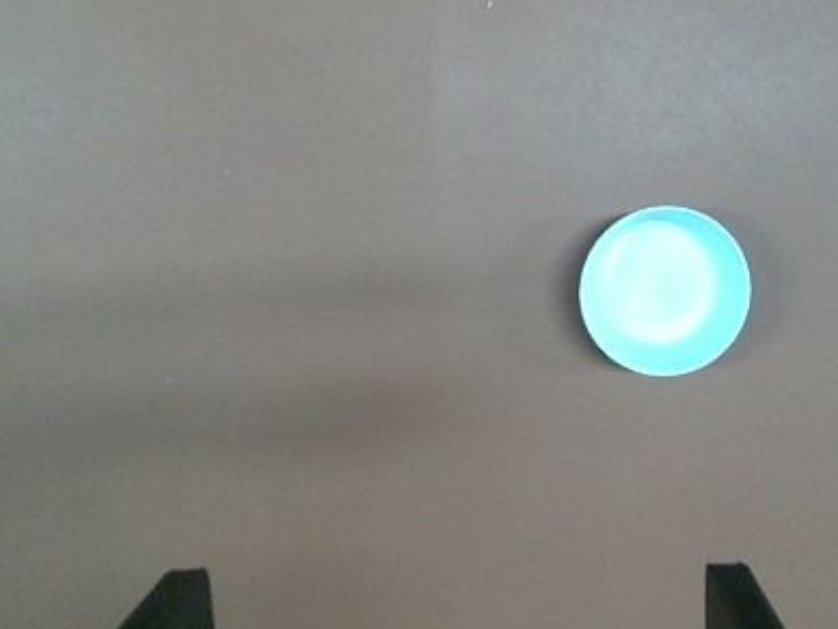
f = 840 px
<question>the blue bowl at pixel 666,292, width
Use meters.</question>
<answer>Roughly 0.126 meters</answer>
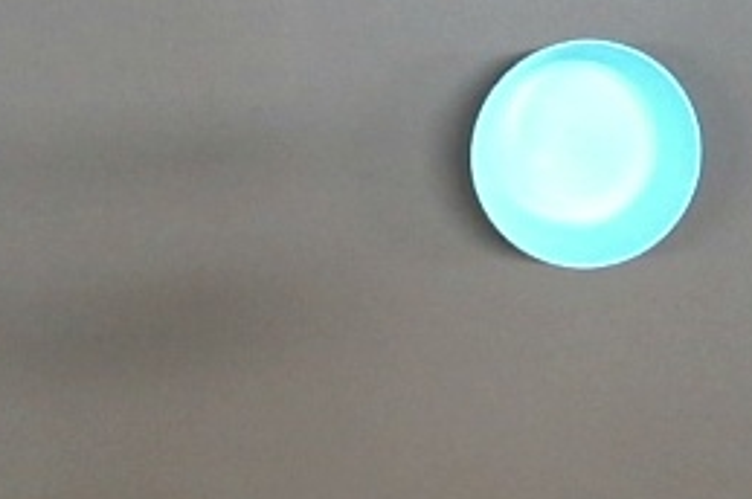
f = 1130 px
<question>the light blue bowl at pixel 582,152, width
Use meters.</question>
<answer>Roughly 0.126 meters</answer>
